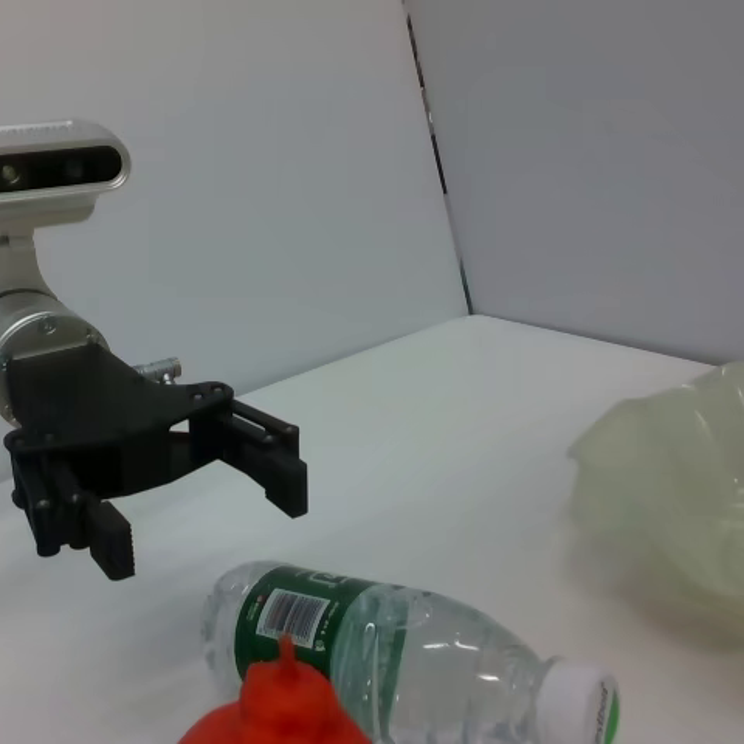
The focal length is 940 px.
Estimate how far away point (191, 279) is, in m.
0.886
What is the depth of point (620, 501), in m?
0.438
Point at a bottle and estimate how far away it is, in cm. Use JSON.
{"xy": [425, 670], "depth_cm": 34.5}
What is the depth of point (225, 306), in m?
0.902
